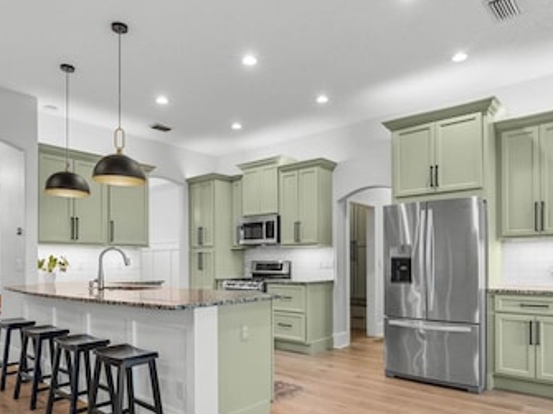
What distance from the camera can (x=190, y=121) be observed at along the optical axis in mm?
5988

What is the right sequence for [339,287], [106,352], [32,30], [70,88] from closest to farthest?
[106,352]
[32,30]
[70,88]
[339,287]

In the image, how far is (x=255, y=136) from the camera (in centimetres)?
672

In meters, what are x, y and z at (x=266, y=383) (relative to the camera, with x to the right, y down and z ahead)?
(-0.07, 1.31, 3.10)

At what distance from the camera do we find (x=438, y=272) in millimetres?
4139

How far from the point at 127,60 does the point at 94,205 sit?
232 cm

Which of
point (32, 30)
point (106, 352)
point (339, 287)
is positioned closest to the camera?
point (106, 352)

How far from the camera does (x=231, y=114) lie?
5751 millimetres

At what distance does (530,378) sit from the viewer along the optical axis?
3663mm

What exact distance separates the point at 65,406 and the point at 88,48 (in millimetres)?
3069

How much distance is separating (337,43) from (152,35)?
1.54 m

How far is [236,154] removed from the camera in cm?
755

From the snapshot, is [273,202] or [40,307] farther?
[273,202]

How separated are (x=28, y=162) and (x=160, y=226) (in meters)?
3.70

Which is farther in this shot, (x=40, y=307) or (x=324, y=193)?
(x=324, y=193)

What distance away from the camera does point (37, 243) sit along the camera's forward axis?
16.5 feet

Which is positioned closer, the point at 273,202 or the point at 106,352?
the point at 106,352

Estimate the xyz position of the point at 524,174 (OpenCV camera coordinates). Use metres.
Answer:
(2.33, -0.29, 4.16)

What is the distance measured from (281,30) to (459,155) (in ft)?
6.61

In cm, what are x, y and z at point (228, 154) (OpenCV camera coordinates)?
(-81, -86, 766)

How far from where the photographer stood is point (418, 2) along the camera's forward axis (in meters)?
3.33

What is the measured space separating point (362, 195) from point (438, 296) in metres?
3.03

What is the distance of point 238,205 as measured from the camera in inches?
274
